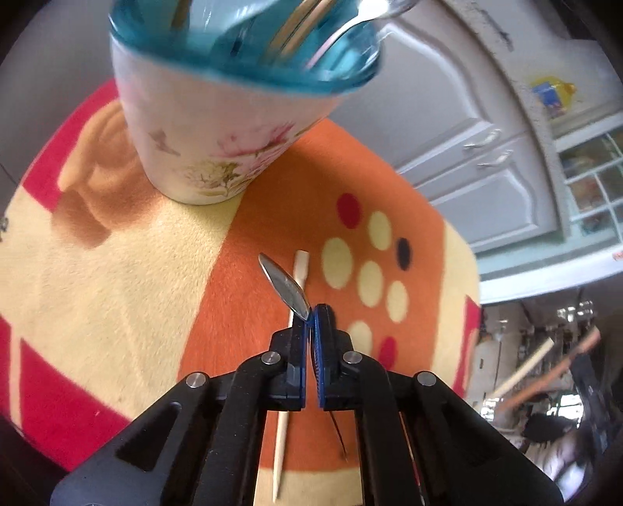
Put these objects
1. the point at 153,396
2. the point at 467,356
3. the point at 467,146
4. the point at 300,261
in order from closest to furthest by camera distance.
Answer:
the point at 153,396
the point at 300,261
the point at 467,356
the point at 467,146

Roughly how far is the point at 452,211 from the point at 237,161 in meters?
0.750

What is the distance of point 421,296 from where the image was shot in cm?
24.9

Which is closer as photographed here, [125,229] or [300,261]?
[125,229]

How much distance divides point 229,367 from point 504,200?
76.9cm

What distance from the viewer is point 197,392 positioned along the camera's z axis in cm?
6.0

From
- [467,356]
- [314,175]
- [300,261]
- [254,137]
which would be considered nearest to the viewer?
[254,137]

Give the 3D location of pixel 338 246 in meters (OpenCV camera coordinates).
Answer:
(0.026, -0.006, 0.200)

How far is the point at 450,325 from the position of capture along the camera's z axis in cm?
27.5

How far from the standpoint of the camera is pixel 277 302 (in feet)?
0.533

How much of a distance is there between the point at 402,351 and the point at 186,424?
218mm

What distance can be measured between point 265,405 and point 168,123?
0.101 metres

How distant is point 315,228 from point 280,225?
0.102 feet

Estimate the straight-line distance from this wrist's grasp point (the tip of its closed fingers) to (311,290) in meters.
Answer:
0.048

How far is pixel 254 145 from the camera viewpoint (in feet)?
0.280

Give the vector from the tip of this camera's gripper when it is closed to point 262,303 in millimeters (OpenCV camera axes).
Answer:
(-30, -2, 26)

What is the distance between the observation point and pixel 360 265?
20.8 cm

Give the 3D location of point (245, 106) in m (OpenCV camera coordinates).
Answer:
(-0.019, -0.044, 0.060)

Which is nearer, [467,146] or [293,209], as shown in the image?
[293,209]

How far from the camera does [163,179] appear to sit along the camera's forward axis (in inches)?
4.46

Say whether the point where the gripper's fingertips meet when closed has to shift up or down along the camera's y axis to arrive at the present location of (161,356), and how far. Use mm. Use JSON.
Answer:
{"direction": "down", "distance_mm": 26}

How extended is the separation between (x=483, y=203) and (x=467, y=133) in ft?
0.851

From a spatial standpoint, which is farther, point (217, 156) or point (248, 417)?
point (217, 156)

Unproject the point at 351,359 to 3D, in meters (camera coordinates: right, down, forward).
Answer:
(0.016, 0.038, 0.080)

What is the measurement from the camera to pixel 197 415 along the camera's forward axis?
0.052 metres

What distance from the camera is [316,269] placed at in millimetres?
184

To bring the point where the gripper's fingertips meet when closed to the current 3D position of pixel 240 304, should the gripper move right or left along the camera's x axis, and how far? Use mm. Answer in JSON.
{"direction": "left", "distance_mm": 43}
